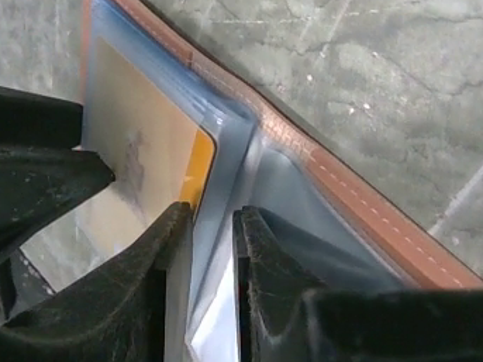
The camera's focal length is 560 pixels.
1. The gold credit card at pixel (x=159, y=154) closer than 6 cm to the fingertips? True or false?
true
